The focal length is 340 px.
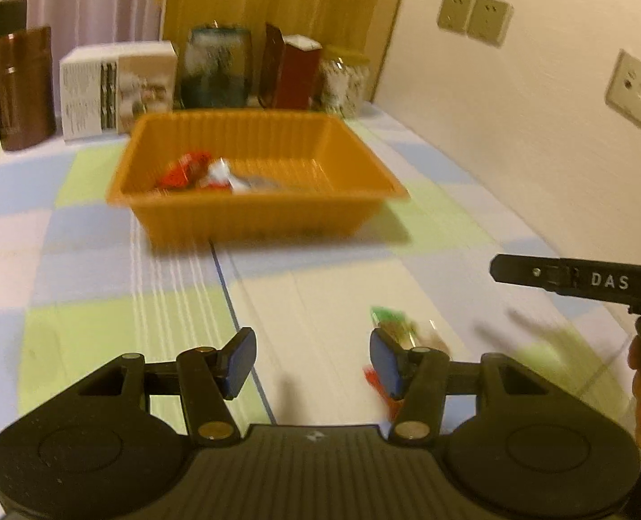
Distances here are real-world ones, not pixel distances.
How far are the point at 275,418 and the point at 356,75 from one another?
605mm

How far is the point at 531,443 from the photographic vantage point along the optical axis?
50 mm

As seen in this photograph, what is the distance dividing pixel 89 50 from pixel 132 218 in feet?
1.122

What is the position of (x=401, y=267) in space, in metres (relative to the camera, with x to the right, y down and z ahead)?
(0.081, 0.008, 0.334)

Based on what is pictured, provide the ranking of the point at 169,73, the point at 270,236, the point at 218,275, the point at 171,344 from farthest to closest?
the point at 169,73 > the point at 270,236 > the point at 218,275 > the point at 171,344

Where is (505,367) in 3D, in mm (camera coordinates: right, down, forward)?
(53, 31, 82)

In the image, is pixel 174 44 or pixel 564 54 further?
pixel 174 44

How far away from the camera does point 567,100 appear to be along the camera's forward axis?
1.185 ft

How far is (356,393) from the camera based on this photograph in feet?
0.727

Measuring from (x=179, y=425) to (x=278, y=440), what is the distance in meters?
0.157

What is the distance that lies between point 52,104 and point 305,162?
0.443m

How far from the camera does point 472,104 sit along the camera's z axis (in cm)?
52.9

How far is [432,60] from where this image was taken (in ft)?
1.905

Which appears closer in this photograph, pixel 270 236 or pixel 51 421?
pixel 51 421

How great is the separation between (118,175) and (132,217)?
0.221 feet

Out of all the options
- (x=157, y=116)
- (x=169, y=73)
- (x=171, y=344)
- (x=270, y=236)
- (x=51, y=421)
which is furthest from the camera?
(x=169, y=73)

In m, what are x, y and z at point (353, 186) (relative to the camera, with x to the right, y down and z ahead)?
(0.039, -0.086, 0.386)

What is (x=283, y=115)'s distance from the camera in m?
0.416

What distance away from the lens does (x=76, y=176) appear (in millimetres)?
335

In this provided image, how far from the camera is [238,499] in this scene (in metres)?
0.043

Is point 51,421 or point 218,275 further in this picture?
point 218,275

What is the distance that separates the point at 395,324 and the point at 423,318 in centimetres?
5.0

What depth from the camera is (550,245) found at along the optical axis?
446mm
